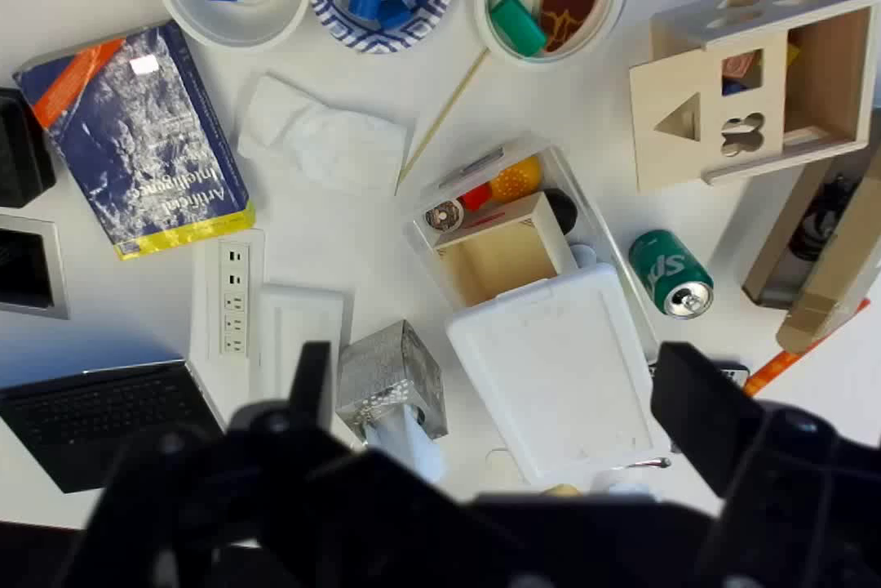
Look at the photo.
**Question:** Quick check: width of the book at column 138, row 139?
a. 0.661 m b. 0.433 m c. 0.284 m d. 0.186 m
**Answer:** d. 0.186 m

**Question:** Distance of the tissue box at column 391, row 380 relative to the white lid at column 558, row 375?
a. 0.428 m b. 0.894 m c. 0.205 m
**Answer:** c. 0.205 m

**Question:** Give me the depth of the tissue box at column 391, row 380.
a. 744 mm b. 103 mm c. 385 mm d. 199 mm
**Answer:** a. 744 mm

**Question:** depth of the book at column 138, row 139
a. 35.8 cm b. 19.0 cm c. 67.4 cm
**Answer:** c. 67.4 cm

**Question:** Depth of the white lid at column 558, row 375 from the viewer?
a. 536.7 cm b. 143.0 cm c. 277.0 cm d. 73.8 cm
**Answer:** d. 73.8 cm

